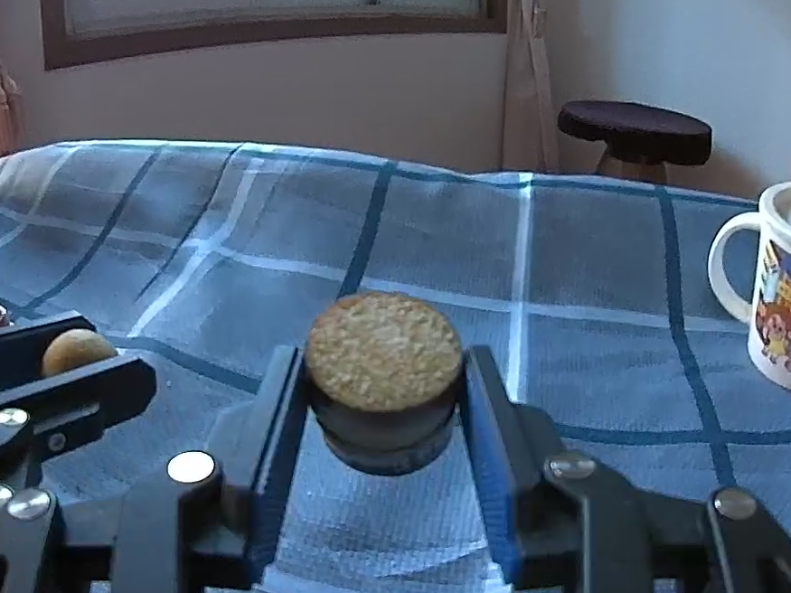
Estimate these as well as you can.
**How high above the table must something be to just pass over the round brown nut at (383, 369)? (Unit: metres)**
~0.112 metres

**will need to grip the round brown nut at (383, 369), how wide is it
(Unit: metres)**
~0.029 metres

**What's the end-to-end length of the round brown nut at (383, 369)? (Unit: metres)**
~0.041 metres

